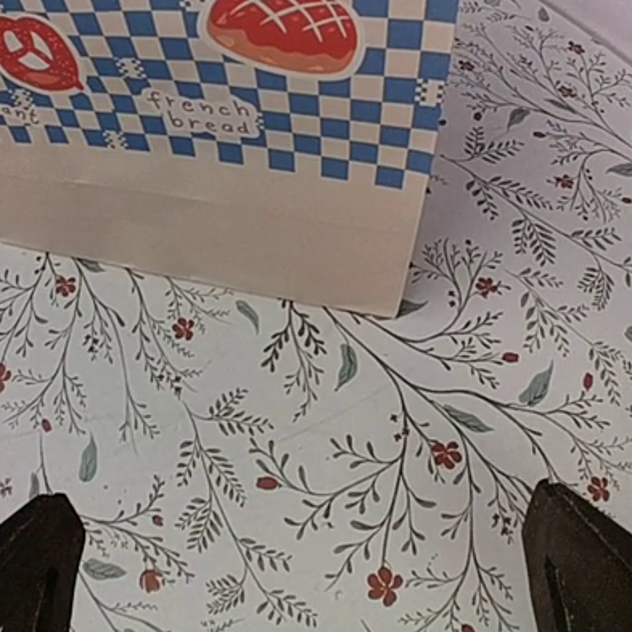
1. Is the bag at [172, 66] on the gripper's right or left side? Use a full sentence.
The bag at [172, 66] lies to the gripper's left.
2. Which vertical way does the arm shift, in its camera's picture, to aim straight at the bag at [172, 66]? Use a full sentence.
In the camera picture, the vertical way to aim at the bag at [172, 66] is up.
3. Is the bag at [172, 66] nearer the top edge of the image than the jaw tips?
Yes.
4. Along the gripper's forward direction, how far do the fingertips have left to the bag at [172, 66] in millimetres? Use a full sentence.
The along-axis distance from the fingertips to the bag at [172, 66] works out to 147 mm.
